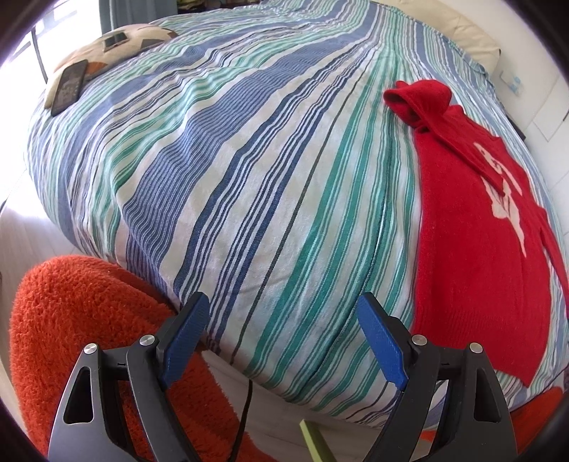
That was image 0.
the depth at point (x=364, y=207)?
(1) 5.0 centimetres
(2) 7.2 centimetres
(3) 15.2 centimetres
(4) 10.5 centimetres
3
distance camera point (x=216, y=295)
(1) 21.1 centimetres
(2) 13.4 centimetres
2
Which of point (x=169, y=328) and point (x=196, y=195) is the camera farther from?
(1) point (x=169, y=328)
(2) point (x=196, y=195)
2
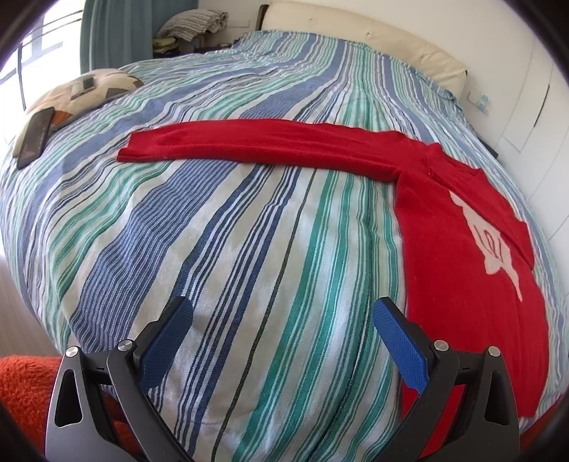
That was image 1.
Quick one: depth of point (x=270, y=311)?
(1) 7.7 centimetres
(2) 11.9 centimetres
2
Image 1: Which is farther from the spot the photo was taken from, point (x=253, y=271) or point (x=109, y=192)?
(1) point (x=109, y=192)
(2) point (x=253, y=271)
1
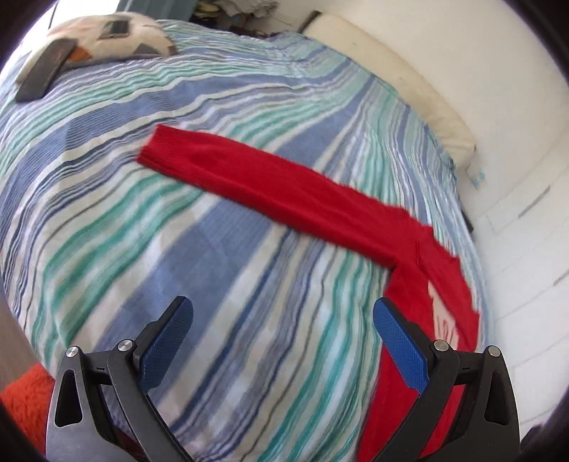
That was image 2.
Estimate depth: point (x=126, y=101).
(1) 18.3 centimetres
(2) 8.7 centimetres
1
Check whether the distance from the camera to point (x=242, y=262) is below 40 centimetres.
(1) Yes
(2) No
1
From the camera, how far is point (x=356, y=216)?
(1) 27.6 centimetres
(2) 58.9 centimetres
1
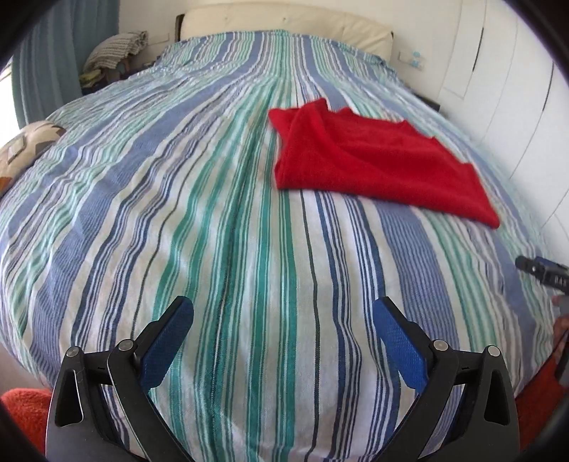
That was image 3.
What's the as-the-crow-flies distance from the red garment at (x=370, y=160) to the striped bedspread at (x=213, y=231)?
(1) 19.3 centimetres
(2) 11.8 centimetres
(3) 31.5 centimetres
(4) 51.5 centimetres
1
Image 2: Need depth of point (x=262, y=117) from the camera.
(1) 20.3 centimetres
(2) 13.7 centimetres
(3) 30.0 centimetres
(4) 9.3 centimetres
3
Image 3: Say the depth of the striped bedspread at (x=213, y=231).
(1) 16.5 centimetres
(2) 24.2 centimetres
1
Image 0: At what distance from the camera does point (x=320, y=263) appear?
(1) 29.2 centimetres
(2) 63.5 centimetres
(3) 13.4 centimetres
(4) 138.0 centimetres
3
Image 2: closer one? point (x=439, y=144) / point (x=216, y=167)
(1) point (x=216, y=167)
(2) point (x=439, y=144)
1
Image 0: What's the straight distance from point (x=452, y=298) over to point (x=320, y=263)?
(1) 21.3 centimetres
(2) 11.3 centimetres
2
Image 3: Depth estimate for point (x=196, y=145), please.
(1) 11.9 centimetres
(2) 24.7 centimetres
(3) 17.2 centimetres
2
